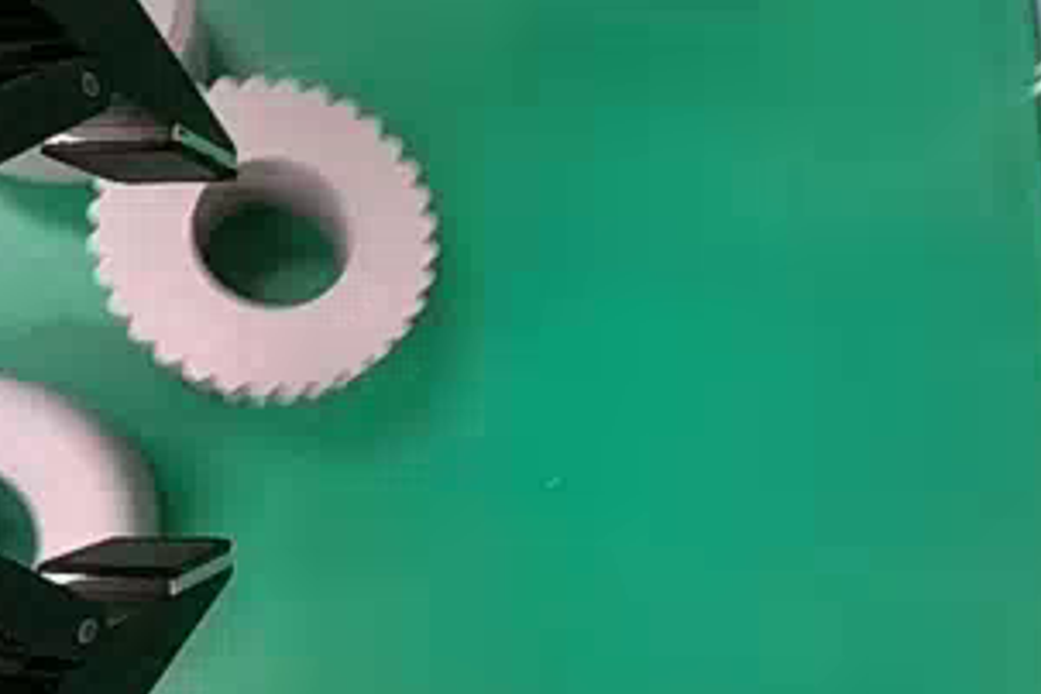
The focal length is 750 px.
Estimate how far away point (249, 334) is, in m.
0.232
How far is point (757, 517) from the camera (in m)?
0.349
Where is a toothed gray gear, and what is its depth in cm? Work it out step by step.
Position in the image: (255, 352)
Endpoints: (151, 351), (393, 137)
Size in pixels = √((393 - 151)² + (351 - 137)²) = 323 px
Actual size ≈ 10.5 cm
Distance = focal length × actual size / size in pixels = 750 × 10.5 / 323 = 24.4 cm
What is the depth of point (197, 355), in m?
0.226
